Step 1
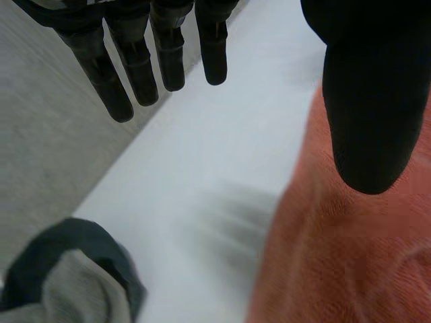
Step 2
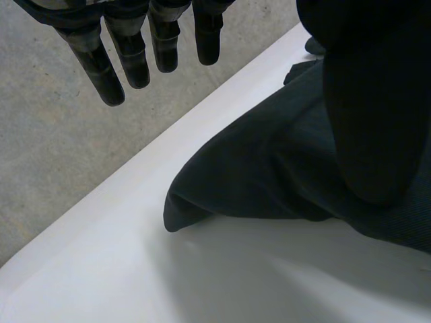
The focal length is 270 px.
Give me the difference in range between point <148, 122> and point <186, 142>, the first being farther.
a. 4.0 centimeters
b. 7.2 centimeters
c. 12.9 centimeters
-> c
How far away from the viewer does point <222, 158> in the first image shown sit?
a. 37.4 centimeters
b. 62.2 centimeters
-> a
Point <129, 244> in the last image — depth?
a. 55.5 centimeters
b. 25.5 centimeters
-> b
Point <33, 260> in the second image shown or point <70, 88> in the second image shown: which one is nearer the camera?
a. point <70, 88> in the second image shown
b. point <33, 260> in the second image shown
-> b
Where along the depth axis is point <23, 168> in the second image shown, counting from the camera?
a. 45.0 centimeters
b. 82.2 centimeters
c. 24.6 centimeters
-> a
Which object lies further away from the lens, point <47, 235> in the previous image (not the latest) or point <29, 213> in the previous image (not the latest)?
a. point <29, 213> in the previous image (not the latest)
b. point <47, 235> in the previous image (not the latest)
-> a
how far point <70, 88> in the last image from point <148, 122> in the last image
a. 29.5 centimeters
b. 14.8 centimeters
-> b
